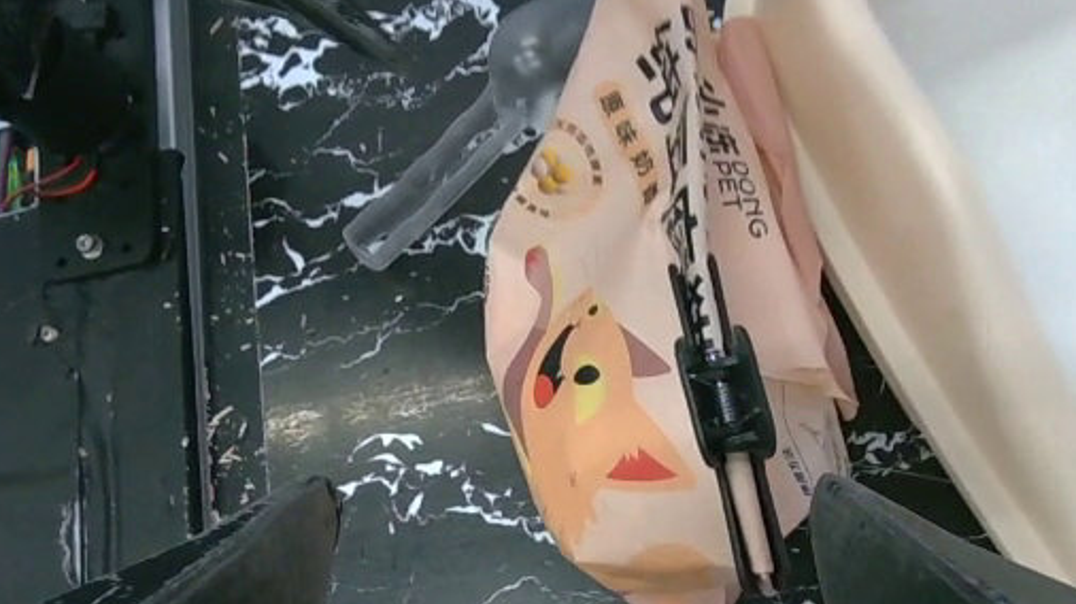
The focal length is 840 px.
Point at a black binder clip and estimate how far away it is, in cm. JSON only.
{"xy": [721, 383], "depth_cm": 22.9}
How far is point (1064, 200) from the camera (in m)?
0.406
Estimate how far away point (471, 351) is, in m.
0.433
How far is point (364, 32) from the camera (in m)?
0.191
